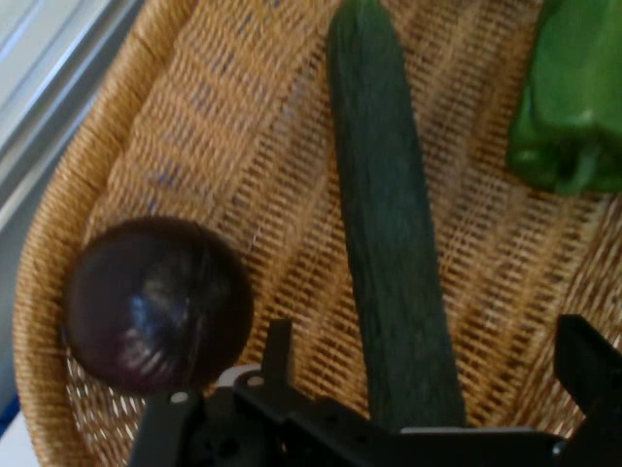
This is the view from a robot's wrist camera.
Operator: Estimate the true distance between the spot at pixel (x=81, y=269) and the spot at pixel (x=127, y=173). Answer in inches. Round it. Use a full sentence.
Robot: The straight-line distance between the spot at pixel (x=81, y=269) and the spot at pixel (x=127, y=173) is 2 in.
Operator: Please report the distance between the lens and the spot at pixel (x=420, y=15). Answer in inches. Round it. Use a full sentence.
Robot: The distance between the lens and the spot at pixel (x=420, y=15) is 12 in.
Operator: I'd like the distance from the camera to the spot at pixel (x=81, y=269). Answer in inches. Round it. Use a full sentence.
Robot: The spot at pixel (x=81, y=269) is at a depth of 10 in.
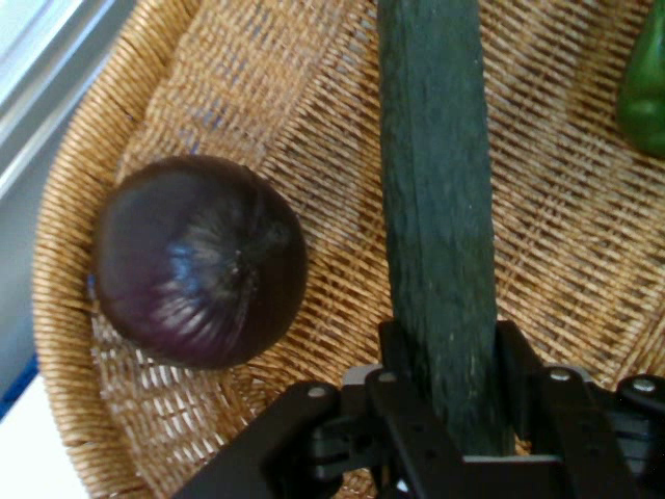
Operator: Estimate the true distance between the spot at pixel (x=602, y=372) and the spot at pixel (x=14, y=313). Answer in inches. Round it. Use a full sentence.
Robot: The straight-line distance between the spot at pixel (x=602, y=372) and the spot at pixel (x=14, y=313) is 14 in.
Operator: Please report the distance between the lens and the spot at pixel (x=14, y=313). Answer in inches. Round it. Use a full sentence.
Robot: The distance between the lens and the spot at pixel (x=14, y=313) is 17 in.
Operator: I'd like the distance from the camera to the spot at pixel (x=65, y=404). Answer in inches. Round it. Use a full sentence.
Robot: The spot at pixel (x=65, y=404) is at a depth of 9 in.
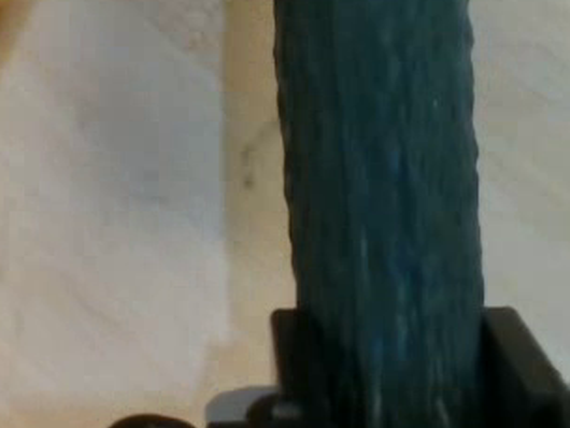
Operator: Estimate the true distance between the spot at pixel (x=4, y=264) and the spot at pixel (x=326, y=109). Answer in inches. Round it. Use a full sentence.
Robot: The straight-line distance between the spot at pixel (x=4, y=264) and the spot at pixel (x=326, y=109) is 5 in.
Operator: Please report the distance between the lens and the spot at pixel (x=326, y=109). Answer in inches. Round it. Use a full sentence.
Robot: The distance between the lens and the spot at pixel (x=326, y=109) is 7 in.
Operator: I'd like the distance from the camera to the spot at pixel (x=169, y=12). Answer in inches. Round it. Use a full sentence.
Robot: The spot at pixel (x=169, y=12) is at a depth of 12 in.
